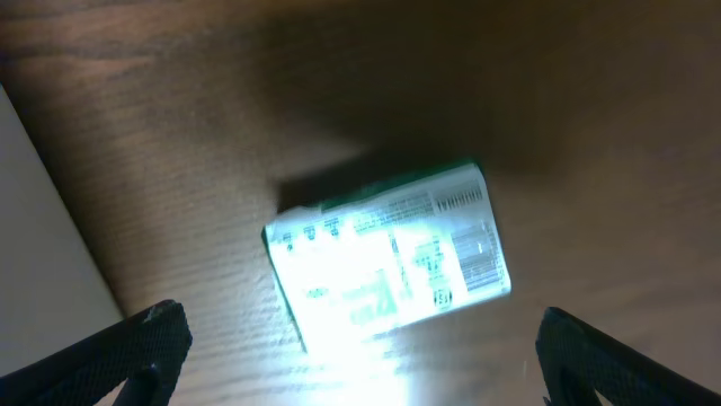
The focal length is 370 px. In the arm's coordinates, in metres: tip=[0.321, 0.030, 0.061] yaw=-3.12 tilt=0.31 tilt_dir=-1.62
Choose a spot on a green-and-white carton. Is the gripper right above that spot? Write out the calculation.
Green-and-white carton: pixel (386, 255)
Spot straight below the gripper: (354, 278)
Gap right in the image ≈ 0.012 m
Gap up in the image ≈ 0.009 m
Image right, in the arm's axes = (cos(yaw), sin(yaw)) = (cos(-3.12), sin(-3.12)) = (-1.000, -0.022)
Image up, in the arm's axes = (-sin(yaw), cos(yaw)) = (0.022, -1.000)
Move = gap right × image right + gap up × image up = 0.012 × (-1.000, -0.022) + 0.009 × (0.022, -1.000) = (-0.012, -0.009) m
Target = tip + move = (0.321, 0.030) + (-0.012, -0.009) = (0.309, 0.021) m
Distance to move = √((-0.012)² + (-0.009)²) = 0.015 m
Lined up (within 0.02 m)? 0.015 < 0.02, so yes
